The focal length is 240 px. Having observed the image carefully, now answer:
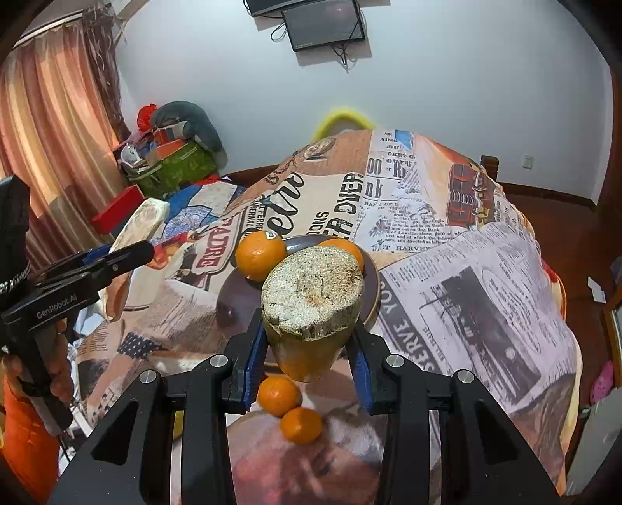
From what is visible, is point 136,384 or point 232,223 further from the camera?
point 232,223

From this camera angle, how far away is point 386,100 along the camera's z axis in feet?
3.550

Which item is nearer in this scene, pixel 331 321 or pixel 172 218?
pixel 331 321

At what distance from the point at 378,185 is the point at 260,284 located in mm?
306

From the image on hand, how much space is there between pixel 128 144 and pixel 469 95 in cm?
236.7

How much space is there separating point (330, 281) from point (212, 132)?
1712mm

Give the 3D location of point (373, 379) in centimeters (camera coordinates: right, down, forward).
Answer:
(2.3, 4.1, 7.1)

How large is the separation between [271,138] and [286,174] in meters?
1.026

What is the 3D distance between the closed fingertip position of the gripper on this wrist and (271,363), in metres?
0.104

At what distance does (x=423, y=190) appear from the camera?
16.17 inches

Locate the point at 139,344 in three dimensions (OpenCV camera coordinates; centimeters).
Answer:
(-23.2, 12.2, 26.6)

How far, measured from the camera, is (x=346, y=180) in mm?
463

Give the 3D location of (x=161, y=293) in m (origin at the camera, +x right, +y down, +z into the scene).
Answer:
(-0.227, 0.057, 0.335)

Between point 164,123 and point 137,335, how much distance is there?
166.1 centimetres

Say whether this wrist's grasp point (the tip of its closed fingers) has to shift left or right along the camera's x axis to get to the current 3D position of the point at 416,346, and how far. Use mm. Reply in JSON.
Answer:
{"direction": "right", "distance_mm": 106}

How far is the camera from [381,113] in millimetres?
1150

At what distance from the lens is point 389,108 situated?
3.639 feet

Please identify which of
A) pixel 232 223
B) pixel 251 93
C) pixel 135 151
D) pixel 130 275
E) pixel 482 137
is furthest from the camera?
pixel 135 151

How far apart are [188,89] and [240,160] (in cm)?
70.4

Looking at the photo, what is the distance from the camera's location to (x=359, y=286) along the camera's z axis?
9.0 centimetres

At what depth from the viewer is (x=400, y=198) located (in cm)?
41.1

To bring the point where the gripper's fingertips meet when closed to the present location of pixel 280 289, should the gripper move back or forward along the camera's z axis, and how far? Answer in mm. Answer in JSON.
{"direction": "back", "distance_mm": 37}

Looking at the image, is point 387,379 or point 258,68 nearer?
point 387,379

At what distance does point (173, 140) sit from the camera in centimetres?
134.3

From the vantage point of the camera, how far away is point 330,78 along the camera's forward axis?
3.512 feet

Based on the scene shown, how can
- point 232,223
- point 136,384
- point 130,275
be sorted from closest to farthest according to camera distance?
point 136,384 → point 130,275 → point 232,223

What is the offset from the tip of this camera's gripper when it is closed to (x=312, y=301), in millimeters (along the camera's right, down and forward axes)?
(2, -21, -44)
